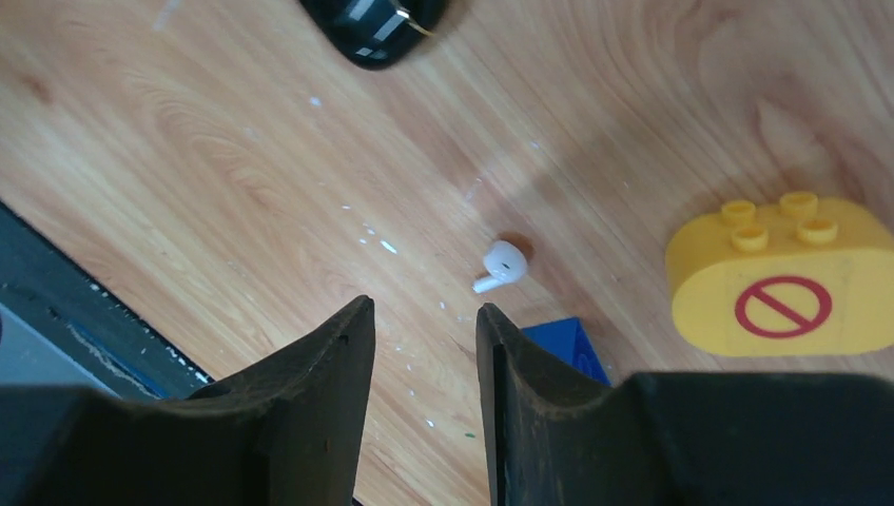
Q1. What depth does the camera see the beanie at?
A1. not in view

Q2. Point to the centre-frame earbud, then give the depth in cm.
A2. [505, 264], 18.4 centimetres

